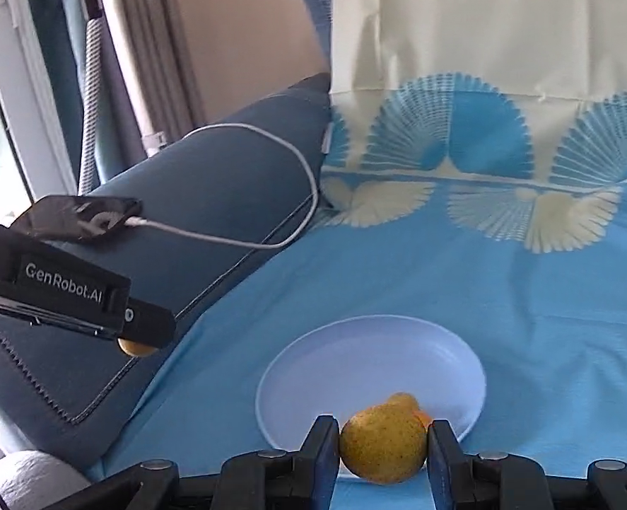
Input: I want to know how far point (261,228) is from the camera.
A) 1384 mm B) 2792 mm C) 340 mm D) 686 mm
Output: D) 686 mm
Input: Please give distance of point (351,15) from point (250,5).
A) 183 mm B) 378 mm C) 779 mm D) 1607 mm
Output: B) 378 mm
Input: Point (394,494) vs point (517,150): is the first one nearer the camera?
A) Yes B) No
Output: A) Yes
Input: ok so point (351,15) and point (250,5), which one is further away from the camera in this shot
A) point (351,15) B) point (250,5)
Output: B) point (250,5)
Input: What depth does the camera see point (440,14) at?
A) 1029 mm B) 701 mm
Output: B) 701 mm
Input: What's the z-distance of point (324,318) from the camera?
A) 568 mm B) 272 mm
Output: A) 568 mm
Input: Please compute the straight-line distance between point (261,228) and point (440,14).
A) 809 mm B) 400 mm
Output: B) 400 mm
